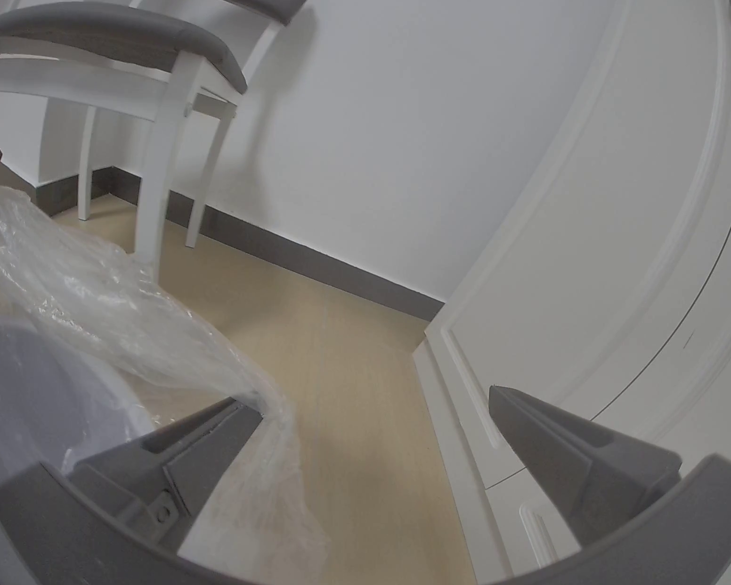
Say which is nearer to the lens: point (340, 121) or point (591, 331).
a) point (591, 331)
b) point (340, 121)
Answer: a
Say which is nearer to the lens: point (403, 318) or point (261, 276).
a) point (403, 318)
b) point (261, 276)
Answer: b
Say which is nearer to the lens: point (169, 252) or point (506, 425).
a) point (169, 252)
b) point (506, 425)
Answer: b
Please tell me the depth of point (517, 115) as seen from the camera.
a) 272 millimetres
b) 520 millimetres
Answer: b
What is the distance between point (340, 121) and point (506, 425), measured point to point?
a) 311 millimetres
b) 664 millimetres
c) 1419 millimetres
d) 3030 millimetres
Answer: b
